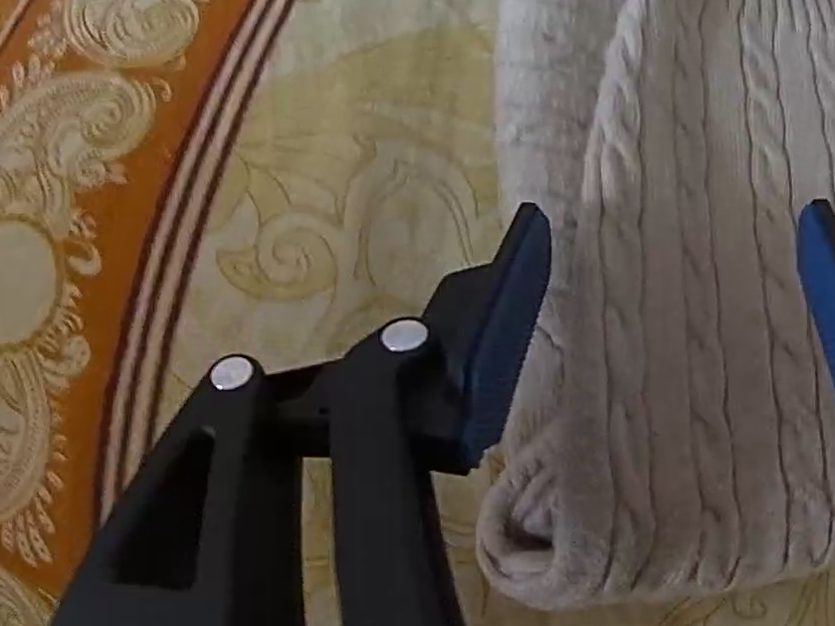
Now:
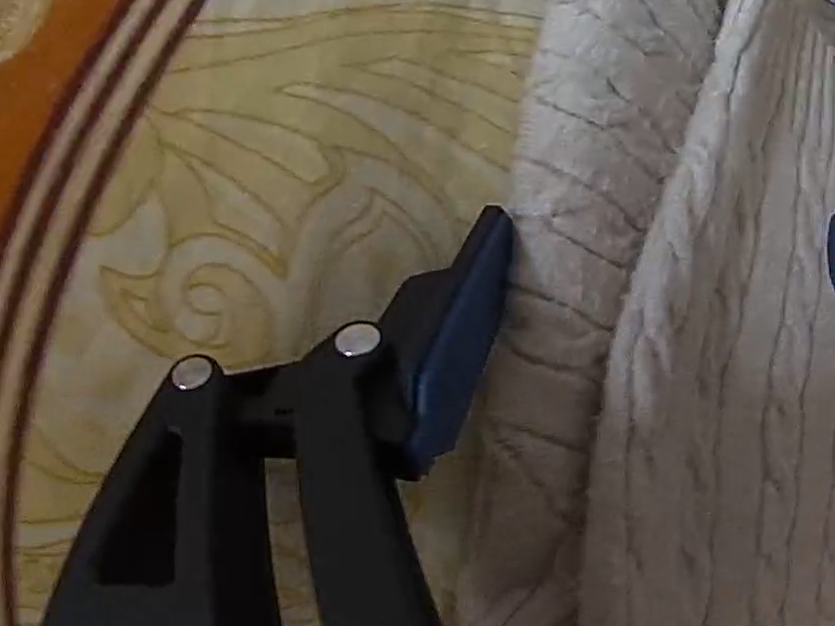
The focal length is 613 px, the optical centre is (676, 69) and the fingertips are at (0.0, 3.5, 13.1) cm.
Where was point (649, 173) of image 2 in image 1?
[591, 90]
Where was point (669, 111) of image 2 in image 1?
[602, 44]
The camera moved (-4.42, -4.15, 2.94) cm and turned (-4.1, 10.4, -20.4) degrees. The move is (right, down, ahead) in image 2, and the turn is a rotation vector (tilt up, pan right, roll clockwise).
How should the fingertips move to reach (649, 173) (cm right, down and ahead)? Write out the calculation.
Same point in image 1: (591, 90)
Lens distortion: small
Without the rotation = (591, 90) rotated by (4.1, -10.4, 20.4) degrees = (481, -6)
Disparity in y = -6 − 173 = -179 px
Pixels from centre = -6 − 69 = -75 px
Depth = (focal length × move down − pixels from centre × move ahead) / disparity = (613 × (-4.15) − (-75) × 2.94) / (-179) = (-2543.95 − (-220.5)) / (-179) = -2323.45 / (-179) = 13.0 cm
Right of the camera = (x − centre x) × depth / focal length = (649 − 676) × 13.0 / 613 = -0.6 cm
Down from the camera = (y − centre y) × depth / focal length = (173 − 69) × 13.0 / 613 = 2.2 cm
Offset = (right, down, depth) − fingertips = (-0.6, 2.2, 13.0) − (0.0, 3.5, 13.1) = (-0.6, -1.3, -0.1) cm
Would the fingertips close on that exact spot? maybe
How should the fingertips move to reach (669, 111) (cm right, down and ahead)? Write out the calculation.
Same point in image 1: (602, 44)
Lens distortion: small
Without the rotation = (602, 44) rotated by (4.1, -10.4, 20.4) degrees = (509, -47)
Disparity in x = 509 − 669 = -160 px
Pixels from centre = 509 − 676 = -167 px
Depth = (focal length × move right − pixels from centre × move ahead) / disparity = (613 × (-4.42) − (-167) × 2.94) / (-160) = (-2709.46 − (-490.98)) / (-160) = -2218.48 / (-160) = 13.9 cm
Right of the camera = (x − centre x) × depth / focal length = (669 − 676) × 13.9 / 613 = -0.2 cm
Down from the camera = (y − centre y) × depth / focal length = (111 − 69) × 13.9 / 613 = 1.0 cm
Offset = (right, down, depth) − fingertips = (-0.2, 1.0, 13.9) − (0.0, 3.5, 13.1) = (-0.2, -2.5, 0.8) cm
Would the fingertips close on that exact spot? no
